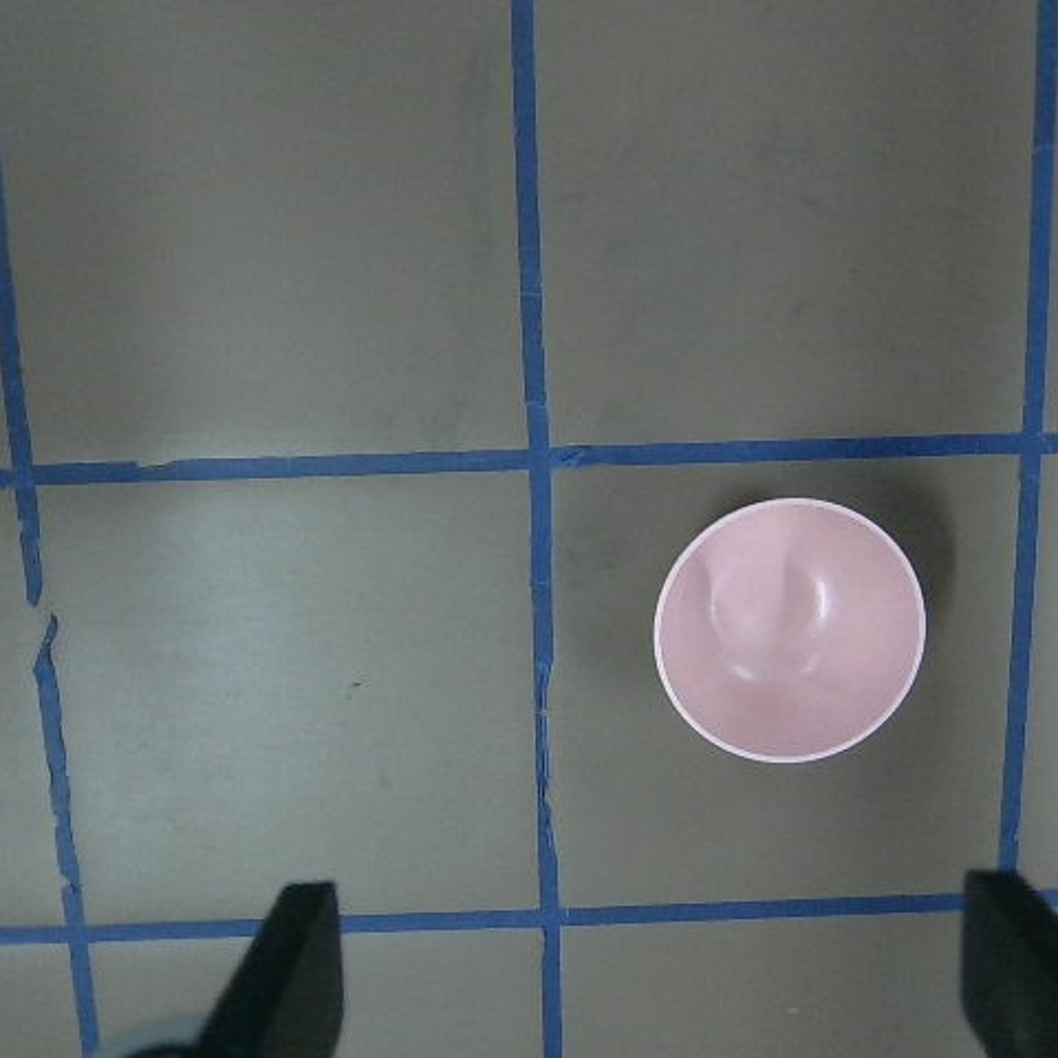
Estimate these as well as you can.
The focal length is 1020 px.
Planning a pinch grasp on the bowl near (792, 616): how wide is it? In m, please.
0.117

